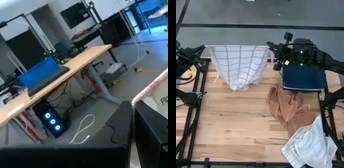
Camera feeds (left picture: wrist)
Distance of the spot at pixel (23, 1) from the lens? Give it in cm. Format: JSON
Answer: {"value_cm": 424.8}
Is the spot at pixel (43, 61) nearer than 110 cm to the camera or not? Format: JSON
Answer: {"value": false}
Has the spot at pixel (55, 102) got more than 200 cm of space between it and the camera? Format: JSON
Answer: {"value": true}
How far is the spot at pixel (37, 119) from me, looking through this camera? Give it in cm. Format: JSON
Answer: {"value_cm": 295.1}
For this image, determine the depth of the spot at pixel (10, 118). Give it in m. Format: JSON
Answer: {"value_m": 2.084}
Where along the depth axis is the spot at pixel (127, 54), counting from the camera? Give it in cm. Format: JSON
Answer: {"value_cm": 388.1}
